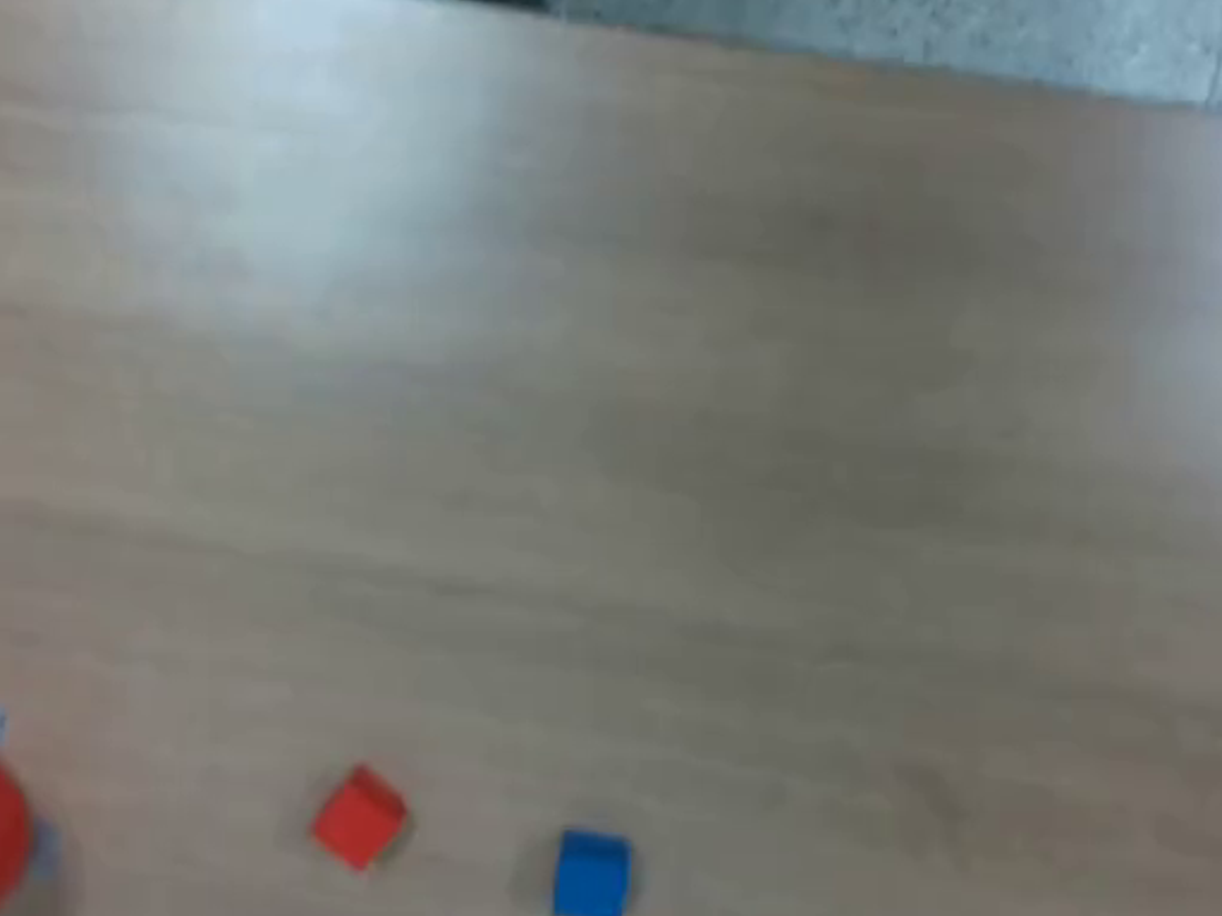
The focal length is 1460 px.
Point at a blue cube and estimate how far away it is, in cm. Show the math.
Pixel: (594, 876)
Edges: (558, 872), (629, 882)
Size in pixels = sqrt((629 - 558)^2 + (882 - 872)^2) = 72 px
Physical size ≈ 2.7 cm
Distance = focal length * physical size / size in pixels = 1460 * 2.7 / 72 = 54.8 cm
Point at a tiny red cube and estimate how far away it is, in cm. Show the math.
Pixel: (364, 816)
Edges: (334, 852), (388, 787)
Size in pixels = sqrt((388 - 334)^2 + (852 - 787)^2) = 85 px
Physical size ≈ 3.1 cm
Distance = focal length * physical size / size in pixels = 1460 * 3.1 / 85 = 53.2 cm
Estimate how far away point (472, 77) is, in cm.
53.2
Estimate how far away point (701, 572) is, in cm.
55.3
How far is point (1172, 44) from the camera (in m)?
1.195
